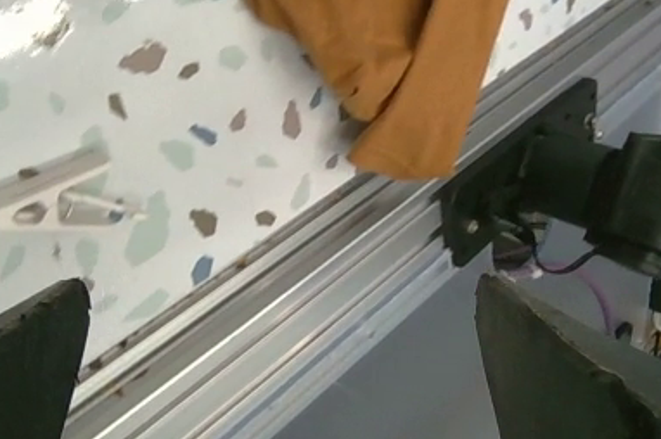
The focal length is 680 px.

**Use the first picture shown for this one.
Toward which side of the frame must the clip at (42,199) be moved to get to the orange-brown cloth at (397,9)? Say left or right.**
Right.

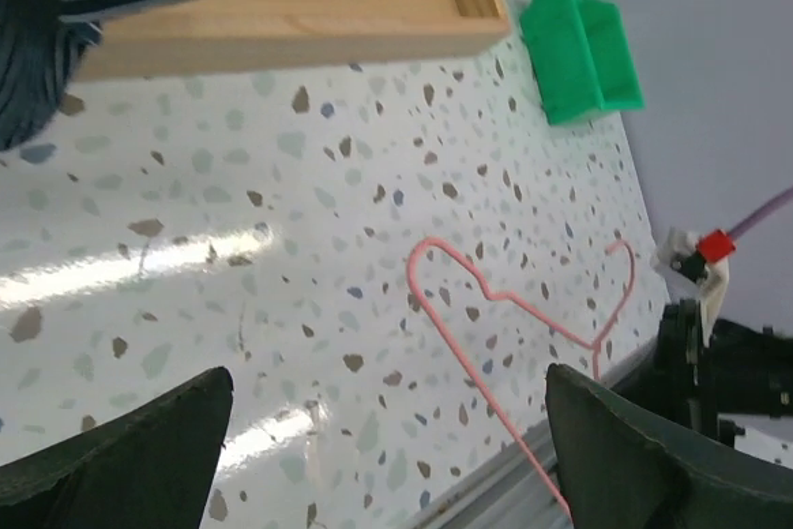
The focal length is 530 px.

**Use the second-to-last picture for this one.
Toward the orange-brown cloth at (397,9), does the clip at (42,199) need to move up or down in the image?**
Up.

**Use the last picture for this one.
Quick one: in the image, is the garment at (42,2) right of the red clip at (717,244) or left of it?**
Left.

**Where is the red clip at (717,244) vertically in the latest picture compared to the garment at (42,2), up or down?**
Down.

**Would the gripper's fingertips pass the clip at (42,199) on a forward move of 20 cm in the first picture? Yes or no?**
Yes.

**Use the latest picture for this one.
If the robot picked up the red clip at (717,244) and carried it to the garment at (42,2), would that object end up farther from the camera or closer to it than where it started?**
Closer.

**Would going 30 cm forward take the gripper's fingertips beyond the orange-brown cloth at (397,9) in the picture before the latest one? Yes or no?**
Yes.

